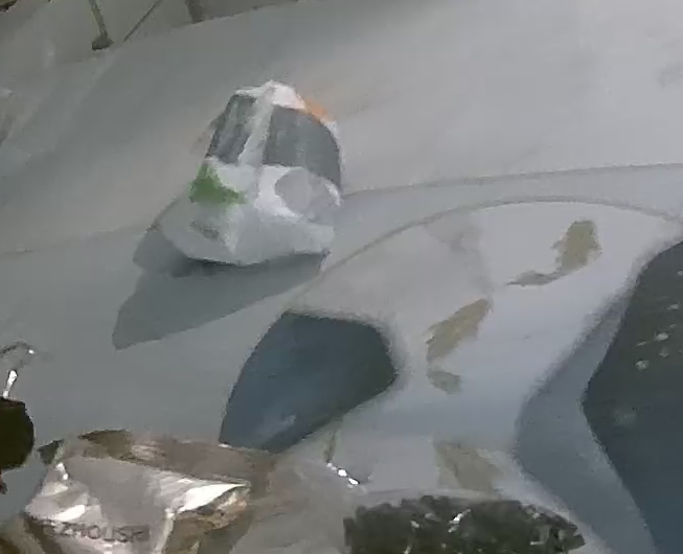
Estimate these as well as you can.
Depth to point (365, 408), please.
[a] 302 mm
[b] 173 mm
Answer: a
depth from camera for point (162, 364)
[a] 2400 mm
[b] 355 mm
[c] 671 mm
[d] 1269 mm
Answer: b
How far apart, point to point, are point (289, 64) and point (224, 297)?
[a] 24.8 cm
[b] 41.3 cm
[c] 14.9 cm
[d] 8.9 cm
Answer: a
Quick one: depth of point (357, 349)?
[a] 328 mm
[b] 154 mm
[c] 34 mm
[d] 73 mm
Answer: a
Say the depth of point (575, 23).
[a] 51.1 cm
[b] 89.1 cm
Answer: a
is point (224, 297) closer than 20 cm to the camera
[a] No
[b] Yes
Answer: a
